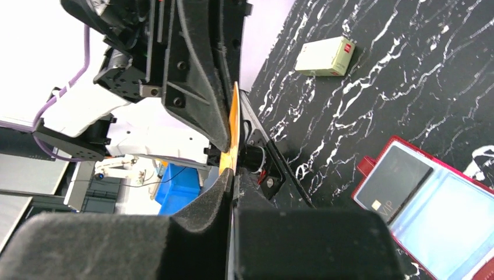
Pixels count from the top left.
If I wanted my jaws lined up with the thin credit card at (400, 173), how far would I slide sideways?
7.6 in right, roughly.

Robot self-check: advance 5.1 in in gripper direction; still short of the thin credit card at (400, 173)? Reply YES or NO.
NO.

